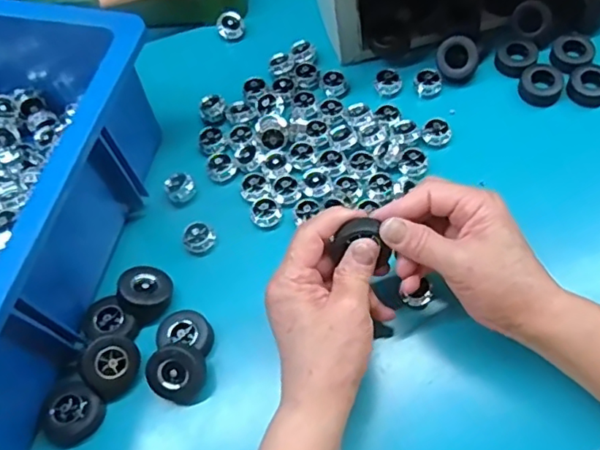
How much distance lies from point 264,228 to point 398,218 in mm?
136

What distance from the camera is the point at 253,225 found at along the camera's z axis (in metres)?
0.457

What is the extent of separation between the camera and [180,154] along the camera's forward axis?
1.633 feet

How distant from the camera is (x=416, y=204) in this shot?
1.161 feet

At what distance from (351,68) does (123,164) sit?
0.756 ft

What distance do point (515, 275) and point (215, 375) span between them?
221mm

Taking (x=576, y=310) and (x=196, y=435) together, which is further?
(x=196, y=435)

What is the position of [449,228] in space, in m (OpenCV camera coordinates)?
(0.101, 0.002, 0.365)

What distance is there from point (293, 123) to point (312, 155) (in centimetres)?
3.4

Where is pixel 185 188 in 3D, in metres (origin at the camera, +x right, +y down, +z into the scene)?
(-0.091, -0.029, 0.474)

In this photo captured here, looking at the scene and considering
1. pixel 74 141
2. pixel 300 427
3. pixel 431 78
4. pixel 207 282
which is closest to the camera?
pixel 300 427

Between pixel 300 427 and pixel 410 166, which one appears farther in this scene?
pixel 410 166

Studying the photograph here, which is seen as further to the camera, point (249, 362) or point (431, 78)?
point (431, 78)

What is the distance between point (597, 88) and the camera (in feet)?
1.546

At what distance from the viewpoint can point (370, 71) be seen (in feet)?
1.729

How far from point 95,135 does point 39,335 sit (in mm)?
133

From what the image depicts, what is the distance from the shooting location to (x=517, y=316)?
0.326 metres

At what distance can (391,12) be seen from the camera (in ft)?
1.726

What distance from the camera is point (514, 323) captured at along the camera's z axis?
329 mm

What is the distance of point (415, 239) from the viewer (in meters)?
0.344

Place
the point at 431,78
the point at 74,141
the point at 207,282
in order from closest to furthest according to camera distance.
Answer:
the point at 74,141 → the point at 207,282 → the point at 431,78

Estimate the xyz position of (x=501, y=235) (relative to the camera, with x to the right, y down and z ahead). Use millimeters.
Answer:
(125, 7, 331)

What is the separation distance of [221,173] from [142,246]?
0.087 metres
